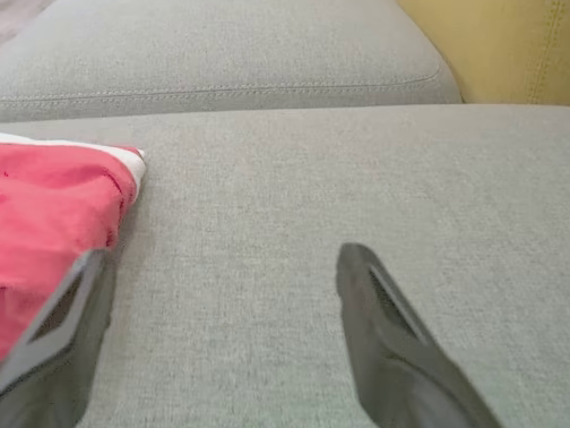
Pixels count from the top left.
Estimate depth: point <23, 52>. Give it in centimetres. Point <23, 52> sits about 61.5 centimetres away.
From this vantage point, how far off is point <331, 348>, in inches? Somewhere near 8.5 inches.
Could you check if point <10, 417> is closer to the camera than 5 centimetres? Nope.
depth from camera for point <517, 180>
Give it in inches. 13.0 inches.
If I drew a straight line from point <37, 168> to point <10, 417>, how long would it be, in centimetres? roughly 21.5 centimetres
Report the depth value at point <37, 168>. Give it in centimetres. That's 25.8 centimetres.
